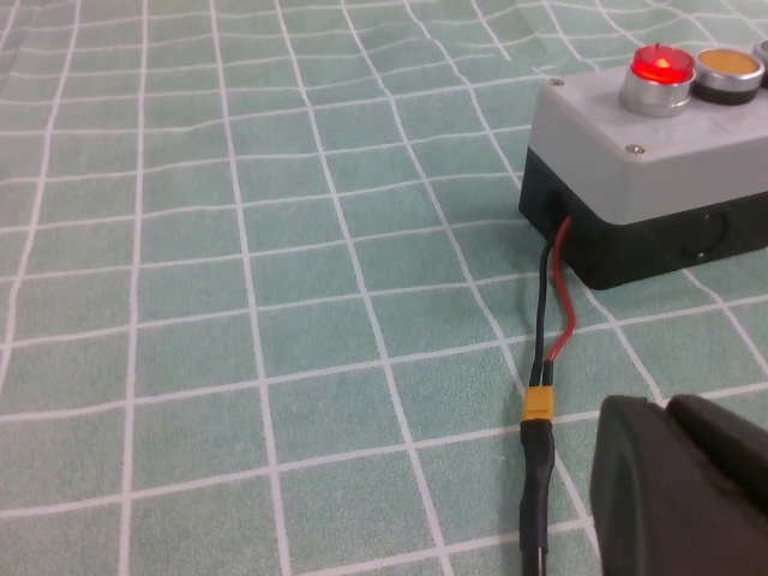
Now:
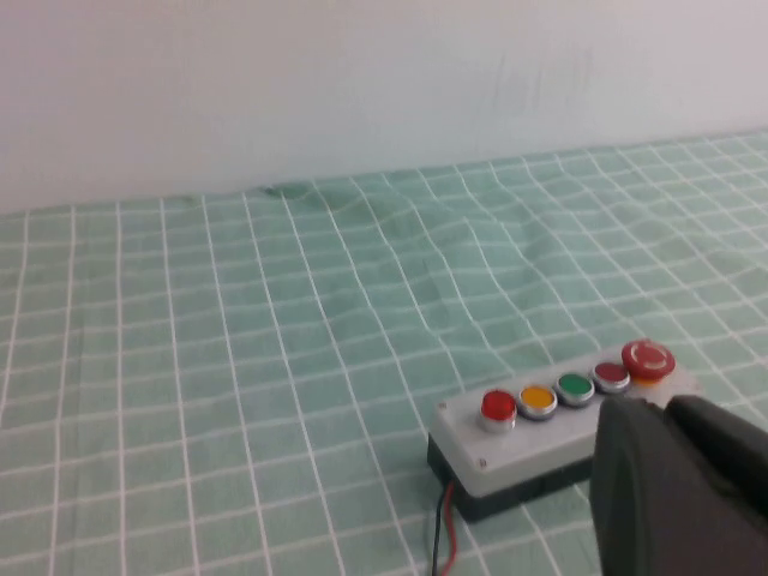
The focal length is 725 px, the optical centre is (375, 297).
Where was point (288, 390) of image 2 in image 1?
[304, 118]
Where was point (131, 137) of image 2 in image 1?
out of view
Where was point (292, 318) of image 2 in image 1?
[315, 49]
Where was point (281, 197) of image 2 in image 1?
out of view
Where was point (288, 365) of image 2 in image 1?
[306, 95]
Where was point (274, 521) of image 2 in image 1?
[269, 272]
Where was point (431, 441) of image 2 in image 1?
[531, 160]
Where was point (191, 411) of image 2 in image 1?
[156, 138]
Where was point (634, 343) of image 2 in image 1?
out of view
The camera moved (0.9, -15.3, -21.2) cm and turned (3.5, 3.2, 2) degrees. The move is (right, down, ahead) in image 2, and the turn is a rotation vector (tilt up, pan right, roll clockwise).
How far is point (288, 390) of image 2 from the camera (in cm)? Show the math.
Match in image 1: (304, 118)
Lens distortion: small
Corrected for the turn = (304, 118) rotated by (-3.5, -3.2, -2) degrees = (259, 166)
Shift in y = 166 - 390 = -224 px
Pixels from centre = 166 - 297 = -131 px
Depth = (focal length * move down - pixels from centre * move ahead) / shift = (725 * (-15.3) - (-131) * (-21.2)) / (-224) = (-11092.5 - 2777.2) / (-224) = -13869.7 / (-224) = 61.9 cm
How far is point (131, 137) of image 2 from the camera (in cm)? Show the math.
Match in image 1: out of view, so can't triangulate
Depth ~ 80.6 cm
